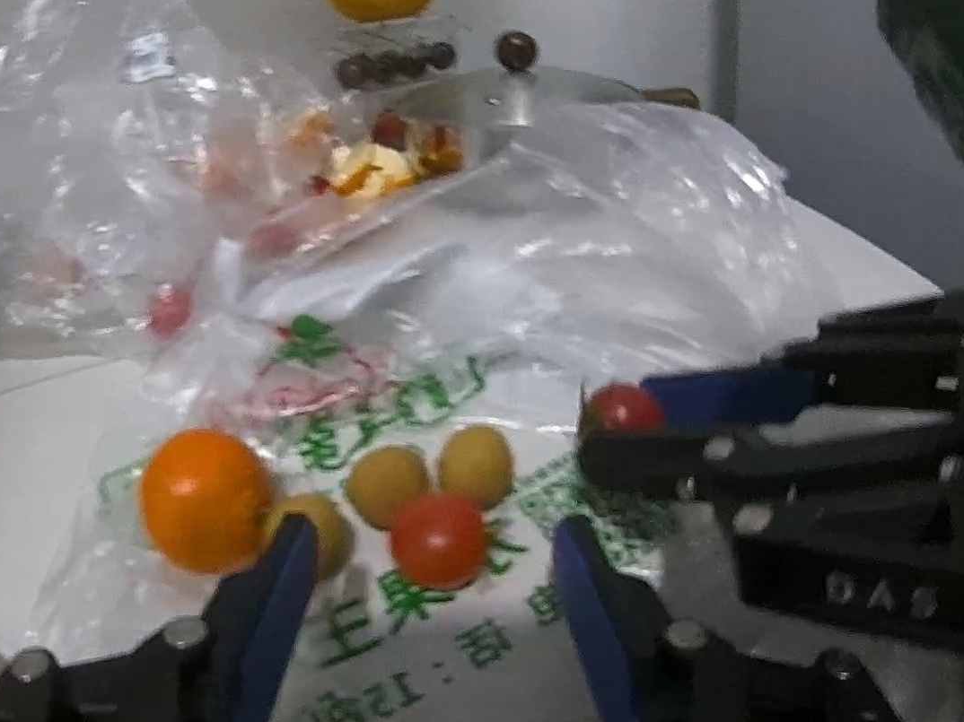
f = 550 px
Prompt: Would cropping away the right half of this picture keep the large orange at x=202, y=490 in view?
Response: Yes.

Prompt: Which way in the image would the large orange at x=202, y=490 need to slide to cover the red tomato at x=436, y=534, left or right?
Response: Right.

